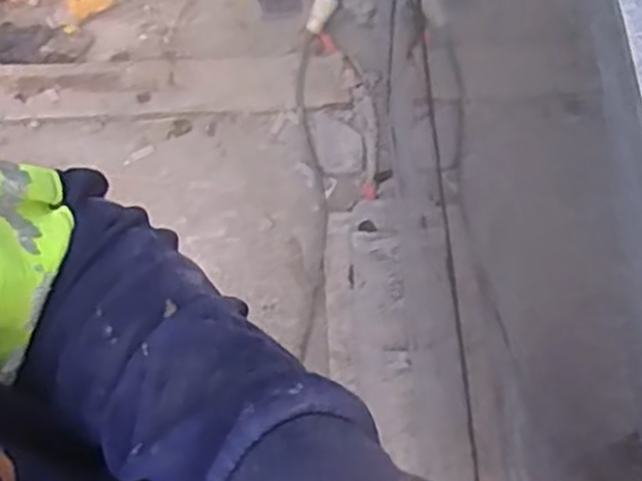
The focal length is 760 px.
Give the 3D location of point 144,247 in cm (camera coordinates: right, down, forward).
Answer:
(-7.2, 0.3, 32.5)

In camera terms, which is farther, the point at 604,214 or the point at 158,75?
the point at 158,75

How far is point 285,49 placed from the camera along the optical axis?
165.8cm

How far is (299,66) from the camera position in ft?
5.34

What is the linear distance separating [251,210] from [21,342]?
1.27 m

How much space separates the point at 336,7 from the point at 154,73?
416 millimetres

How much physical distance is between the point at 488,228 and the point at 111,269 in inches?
48.81

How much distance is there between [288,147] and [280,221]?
161mm

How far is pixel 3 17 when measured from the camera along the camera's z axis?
5.734ft

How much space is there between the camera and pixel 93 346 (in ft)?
0.98

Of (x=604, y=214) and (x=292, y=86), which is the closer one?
(x=604, y=214)

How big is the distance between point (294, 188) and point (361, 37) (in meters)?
0.37

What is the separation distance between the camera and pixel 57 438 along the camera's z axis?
0.984 feet

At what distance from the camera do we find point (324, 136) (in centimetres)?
158.6

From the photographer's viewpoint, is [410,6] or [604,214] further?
[410,6]

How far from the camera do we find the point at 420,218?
140.6cm

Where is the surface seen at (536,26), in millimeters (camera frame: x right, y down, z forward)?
(448, -445, 1540)

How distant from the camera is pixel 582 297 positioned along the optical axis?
1409 millimetres

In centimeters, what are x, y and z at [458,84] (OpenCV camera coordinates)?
(29.1, -32.9, 157.6)

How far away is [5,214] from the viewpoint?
1.044 ft

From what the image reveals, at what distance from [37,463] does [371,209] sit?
47.94 inches
